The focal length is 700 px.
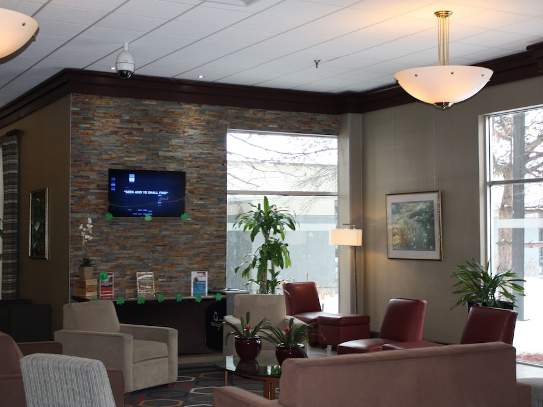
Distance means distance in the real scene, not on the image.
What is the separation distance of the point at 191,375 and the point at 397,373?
14.2ft

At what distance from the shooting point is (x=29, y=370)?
12.1 feet

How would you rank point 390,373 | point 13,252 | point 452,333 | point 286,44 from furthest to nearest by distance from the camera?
point 13,252 > point 452,333 > point 286,44 > point 390,373

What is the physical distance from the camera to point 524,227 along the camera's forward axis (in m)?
8.07

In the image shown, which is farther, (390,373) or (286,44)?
(286,44)

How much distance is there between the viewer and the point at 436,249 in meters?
8.99

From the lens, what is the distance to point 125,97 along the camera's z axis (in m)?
8.76

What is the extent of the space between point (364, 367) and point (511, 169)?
5376 millimetres

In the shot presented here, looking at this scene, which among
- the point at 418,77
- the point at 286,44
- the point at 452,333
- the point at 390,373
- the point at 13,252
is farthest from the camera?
the point at 13,252

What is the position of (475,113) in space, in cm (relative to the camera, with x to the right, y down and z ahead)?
(249, -110, 851)

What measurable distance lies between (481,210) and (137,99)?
4.49 meters

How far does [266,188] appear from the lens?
392 inches

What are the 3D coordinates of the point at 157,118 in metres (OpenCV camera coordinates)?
(-1.46, -1.09, 8.94)

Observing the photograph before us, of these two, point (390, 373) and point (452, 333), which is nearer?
point (390, 373)

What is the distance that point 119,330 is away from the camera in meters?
7.17

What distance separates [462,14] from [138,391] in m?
4.68

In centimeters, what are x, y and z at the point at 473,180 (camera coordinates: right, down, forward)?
(247, -28, 852)

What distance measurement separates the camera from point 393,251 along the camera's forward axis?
31.8 feet

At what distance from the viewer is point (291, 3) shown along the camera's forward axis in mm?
6012

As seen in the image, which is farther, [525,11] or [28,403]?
[525,11]

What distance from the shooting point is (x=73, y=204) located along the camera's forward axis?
27.7 ft

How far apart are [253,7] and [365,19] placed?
1.09m

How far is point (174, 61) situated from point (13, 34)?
365cm
